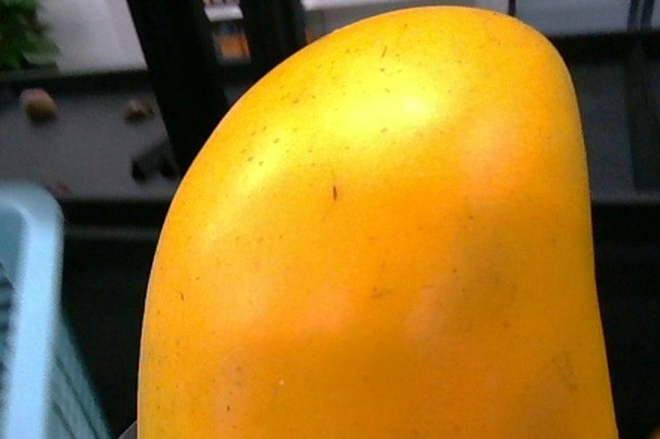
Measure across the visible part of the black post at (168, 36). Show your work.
True size ≈ 9.5 cm
Edges: (140, 46), (208, 23)
Size in pixels = √((208 - 140)² + (46 - 23)²) = 72 px
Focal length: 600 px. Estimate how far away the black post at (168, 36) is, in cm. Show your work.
Distance = focal length · true size / size in pixels = 600 · 9.5 / 72 = 79.2 cm
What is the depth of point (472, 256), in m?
0.06
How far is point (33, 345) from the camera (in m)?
0.23
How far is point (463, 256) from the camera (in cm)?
6.0
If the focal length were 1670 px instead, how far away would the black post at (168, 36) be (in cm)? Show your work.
Distance = focal length · true size / size in pixels = 1670 · 9.5 / 72 = 220.3 cm
